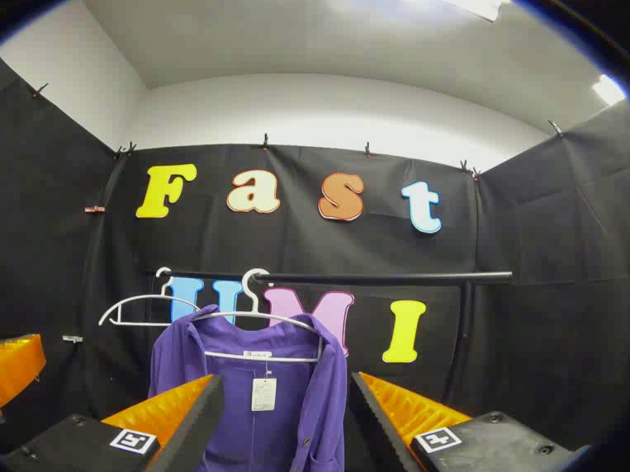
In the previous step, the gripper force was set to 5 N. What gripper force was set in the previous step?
The gripper force was set to 5 N.
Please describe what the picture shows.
The picture shows a purple garment on a white hanger beside an empty hanger on a black rail, with colourful letters on a black backdrop and orange gripper fingers in the foreground.
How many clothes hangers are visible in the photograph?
Two hangers.
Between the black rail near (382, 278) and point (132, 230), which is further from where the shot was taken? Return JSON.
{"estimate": "point (132, 230)"}
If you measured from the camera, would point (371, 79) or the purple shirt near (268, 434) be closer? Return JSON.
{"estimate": "purple shirt near (268, 434)"}
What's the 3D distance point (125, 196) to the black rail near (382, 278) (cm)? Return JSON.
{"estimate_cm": 121.8}
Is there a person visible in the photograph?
No, there is not.
